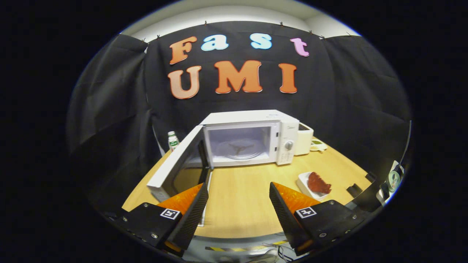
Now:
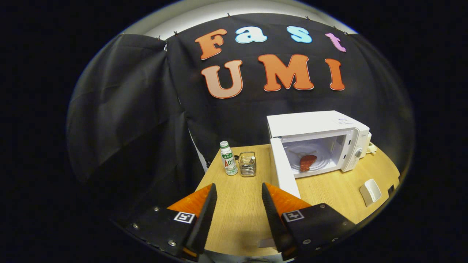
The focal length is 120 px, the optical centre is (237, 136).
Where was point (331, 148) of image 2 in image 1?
[264, 142]
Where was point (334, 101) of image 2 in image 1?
[285, 103]
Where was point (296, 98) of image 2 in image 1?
[247, 99]
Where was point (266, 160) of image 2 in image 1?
hidden
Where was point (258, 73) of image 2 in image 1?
[213, 78]
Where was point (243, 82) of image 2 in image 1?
[200, 85]
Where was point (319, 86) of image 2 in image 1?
[268, 89]
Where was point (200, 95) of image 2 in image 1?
[165, 94]
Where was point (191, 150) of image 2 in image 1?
[153, 144]
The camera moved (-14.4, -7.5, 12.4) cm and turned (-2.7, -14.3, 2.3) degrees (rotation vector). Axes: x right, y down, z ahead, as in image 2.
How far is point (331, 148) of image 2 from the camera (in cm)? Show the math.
Match in image 1: (264, 142)
Lens distortion: too large to triangulate
Estimated depth ≈ 42.5 cm
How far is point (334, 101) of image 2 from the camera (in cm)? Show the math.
Match in image 1: (285, 103)
Lens distortion: too large to triangulate
Estimated depth ≈ 64.3 cm
